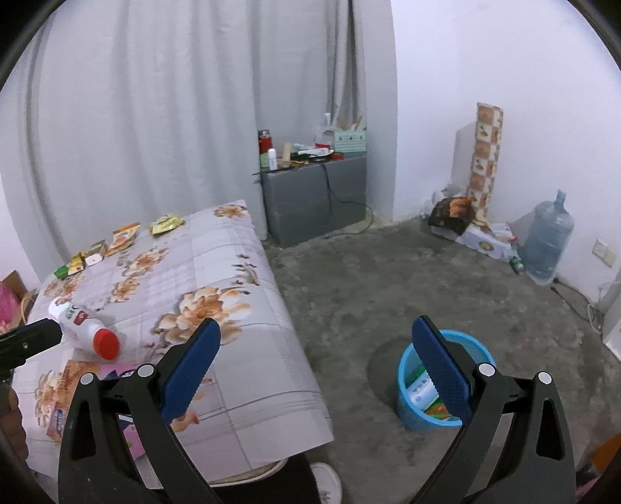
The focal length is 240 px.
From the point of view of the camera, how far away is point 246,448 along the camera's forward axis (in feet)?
0.482

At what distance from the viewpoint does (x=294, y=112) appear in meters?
1.178

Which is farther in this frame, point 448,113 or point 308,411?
point 448,113

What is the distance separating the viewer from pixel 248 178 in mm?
1118

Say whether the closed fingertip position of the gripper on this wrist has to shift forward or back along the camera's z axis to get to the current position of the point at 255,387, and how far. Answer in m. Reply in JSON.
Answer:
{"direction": "forward", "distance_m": 0.070}

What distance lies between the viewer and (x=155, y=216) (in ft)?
3.251

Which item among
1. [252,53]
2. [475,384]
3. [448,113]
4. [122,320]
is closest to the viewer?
[475,384]

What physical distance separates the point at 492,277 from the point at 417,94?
104.0 cm

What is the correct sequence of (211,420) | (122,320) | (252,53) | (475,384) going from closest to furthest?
1. (475,384)
2. (211,420)
3. (122,320)
4. (252,53)

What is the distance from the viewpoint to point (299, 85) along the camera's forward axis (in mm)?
1094

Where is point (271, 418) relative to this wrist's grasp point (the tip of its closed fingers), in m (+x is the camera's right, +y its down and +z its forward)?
(-0.040, 0.108, 0.044)

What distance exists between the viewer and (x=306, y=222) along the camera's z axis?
4.062 ft

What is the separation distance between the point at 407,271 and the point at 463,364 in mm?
1048

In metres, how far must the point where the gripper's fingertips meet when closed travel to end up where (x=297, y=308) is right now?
0.807

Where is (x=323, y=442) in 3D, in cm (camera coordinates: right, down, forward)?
(0.7, 16.7, 16.5)

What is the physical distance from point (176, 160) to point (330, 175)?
758 mm

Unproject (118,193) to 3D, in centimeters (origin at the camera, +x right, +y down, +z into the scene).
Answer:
(-94.8, -29.8, 83.1)

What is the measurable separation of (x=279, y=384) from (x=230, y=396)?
1.95 inches

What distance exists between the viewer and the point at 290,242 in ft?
4.134

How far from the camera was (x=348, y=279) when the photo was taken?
1030 mm

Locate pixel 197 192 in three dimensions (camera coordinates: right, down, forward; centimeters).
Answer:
(-56.1, -29.8, 101.2)

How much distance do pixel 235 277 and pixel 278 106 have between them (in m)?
1.141

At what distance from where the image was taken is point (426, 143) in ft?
3.989

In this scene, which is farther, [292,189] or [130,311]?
[292,189]

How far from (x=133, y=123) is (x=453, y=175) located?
1.941m

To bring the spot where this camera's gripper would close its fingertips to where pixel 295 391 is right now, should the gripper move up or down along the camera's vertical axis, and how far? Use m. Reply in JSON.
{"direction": "down", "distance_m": 0.096}
